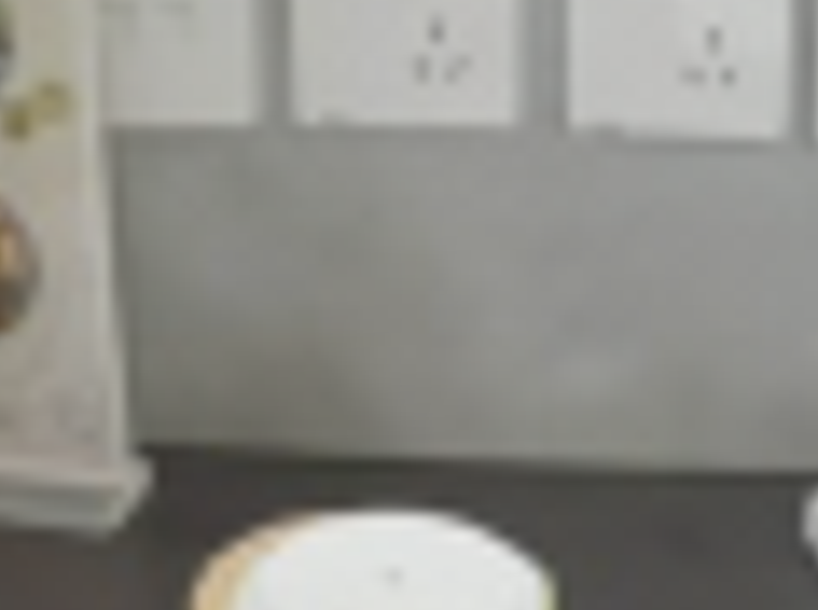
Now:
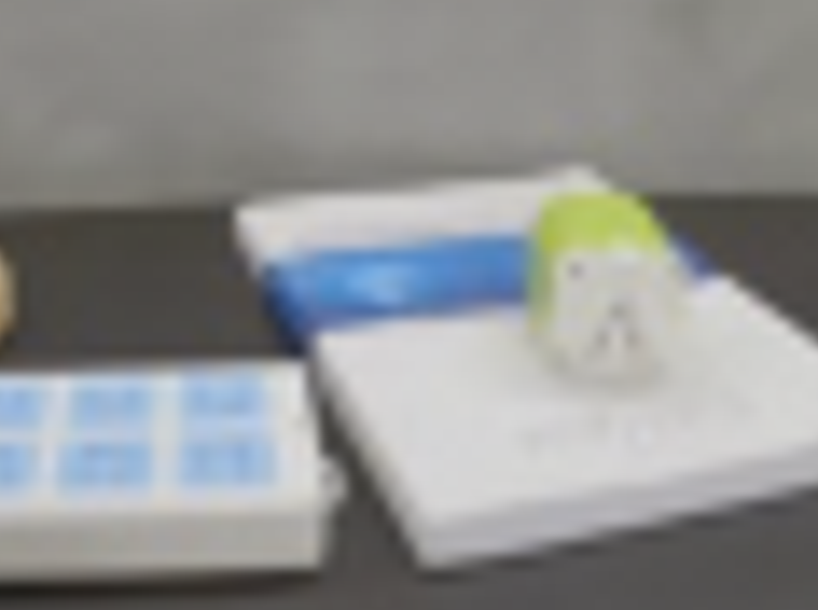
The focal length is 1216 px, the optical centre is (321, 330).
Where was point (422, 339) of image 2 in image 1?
out of view
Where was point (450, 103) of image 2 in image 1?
out of view
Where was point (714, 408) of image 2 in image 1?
out of view
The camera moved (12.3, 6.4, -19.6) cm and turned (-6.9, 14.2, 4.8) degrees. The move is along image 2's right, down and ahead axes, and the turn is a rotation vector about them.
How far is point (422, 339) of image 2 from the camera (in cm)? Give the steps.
Match in image 1: out of view, so can't triangulate
Depth ≈ 53.0 cm
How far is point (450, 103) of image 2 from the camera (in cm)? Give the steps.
Match in image 1: out of view, so can't triangulate
Depth ≈ 71.4 cm
